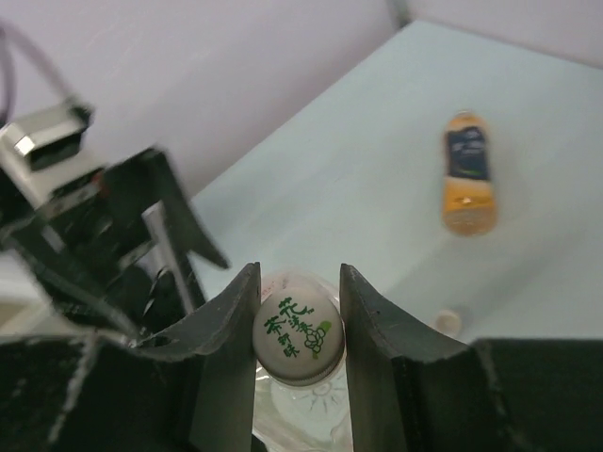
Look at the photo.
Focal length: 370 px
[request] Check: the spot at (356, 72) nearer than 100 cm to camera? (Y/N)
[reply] Y
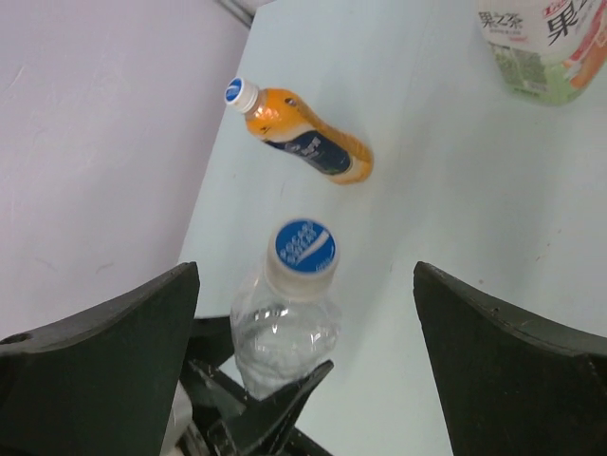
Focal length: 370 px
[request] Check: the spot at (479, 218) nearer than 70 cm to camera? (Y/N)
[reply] Y
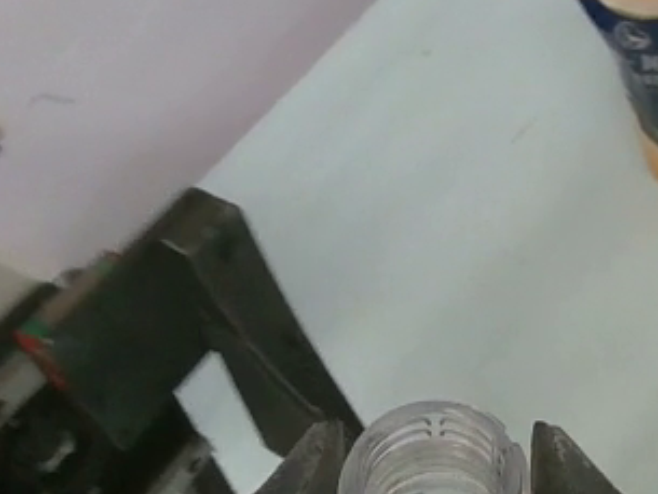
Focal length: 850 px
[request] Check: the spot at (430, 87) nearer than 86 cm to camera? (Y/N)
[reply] Y
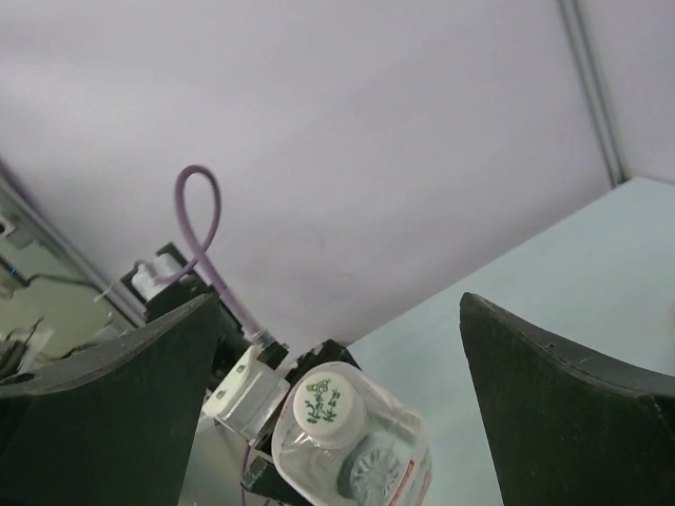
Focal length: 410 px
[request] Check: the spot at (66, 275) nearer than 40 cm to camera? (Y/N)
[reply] N
